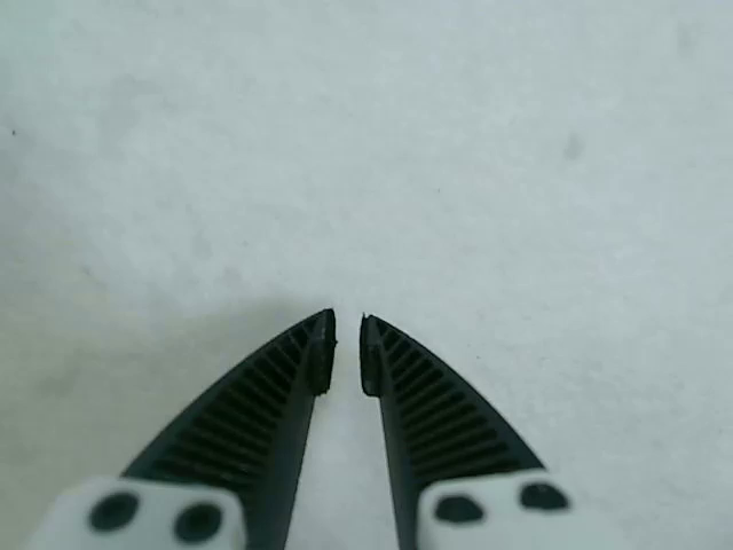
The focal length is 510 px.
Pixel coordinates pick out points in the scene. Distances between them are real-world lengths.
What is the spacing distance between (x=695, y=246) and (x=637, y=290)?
0.084ft

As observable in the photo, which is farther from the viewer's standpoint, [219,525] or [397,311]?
[397,311]

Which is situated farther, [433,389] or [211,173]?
[211,173]

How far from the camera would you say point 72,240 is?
15.7 centimetres

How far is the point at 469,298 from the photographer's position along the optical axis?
0.171 m

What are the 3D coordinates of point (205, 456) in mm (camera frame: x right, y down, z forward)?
(-29, 31, 88)

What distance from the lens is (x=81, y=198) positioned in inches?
6.15

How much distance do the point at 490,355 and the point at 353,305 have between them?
0.049m

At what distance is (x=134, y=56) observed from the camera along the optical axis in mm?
155

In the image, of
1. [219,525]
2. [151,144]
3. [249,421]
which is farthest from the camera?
[151,144]

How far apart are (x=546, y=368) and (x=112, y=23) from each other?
0.175 m

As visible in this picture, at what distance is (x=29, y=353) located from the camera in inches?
6.20

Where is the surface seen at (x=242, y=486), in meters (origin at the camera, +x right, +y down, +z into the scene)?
(-0.022, 0.034, 0.084)

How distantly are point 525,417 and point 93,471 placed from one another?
0.459 ft

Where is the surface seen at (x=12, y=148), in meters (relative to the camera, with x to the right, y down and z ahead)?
(-0.109, -0.038, 0.153)

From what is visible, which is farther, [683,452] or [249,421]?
[683,452]

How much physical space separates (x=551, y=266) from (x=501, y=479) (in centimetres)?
10.7

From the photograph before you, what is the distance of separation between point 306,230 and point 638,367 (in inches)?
4.87

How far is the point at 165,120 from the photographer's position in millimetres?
157

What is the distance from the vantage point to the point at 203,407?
98 mm

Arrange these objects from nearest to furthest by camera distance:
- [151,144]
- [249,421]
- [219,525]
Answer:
1. [219,525]
2. [249,421]
3. [151,144]

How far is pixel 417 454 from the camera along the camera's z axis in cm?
9.2

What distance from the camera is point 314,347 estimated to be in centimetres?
12.4
